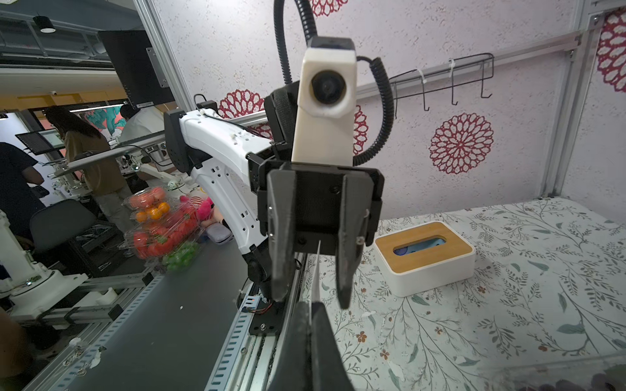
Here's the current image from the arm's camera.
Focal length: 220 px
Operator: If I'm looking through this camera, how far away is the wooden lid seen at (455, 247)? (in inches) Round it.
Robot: About 18 in.
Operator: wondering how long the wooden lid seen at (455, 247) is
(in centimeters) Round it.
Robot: Roughly 17 cm at its longest.
